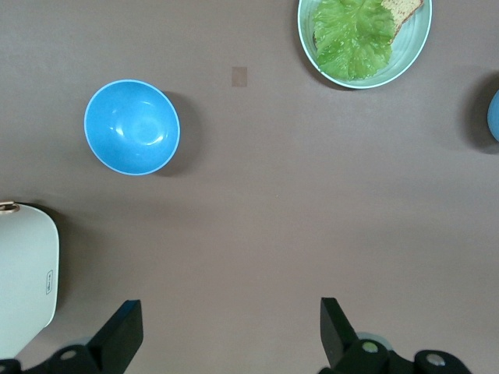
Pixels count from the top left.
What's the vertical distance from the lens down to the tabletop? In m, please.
0.499 m
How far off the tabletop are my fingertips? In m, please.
0.353 m
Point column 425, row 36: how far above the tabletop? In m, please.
0.020 m
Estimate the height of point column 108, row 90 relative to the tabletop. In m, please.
0.047 m
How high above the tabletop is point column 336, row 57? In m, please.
0.035 m
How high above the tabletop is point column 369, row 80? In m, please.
0.021 m
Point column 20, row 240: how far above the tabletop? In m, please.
0.092 m
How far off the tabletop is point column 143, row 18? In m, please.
0.000 m
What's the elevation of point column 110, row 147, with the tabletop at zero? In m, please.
0.032 m
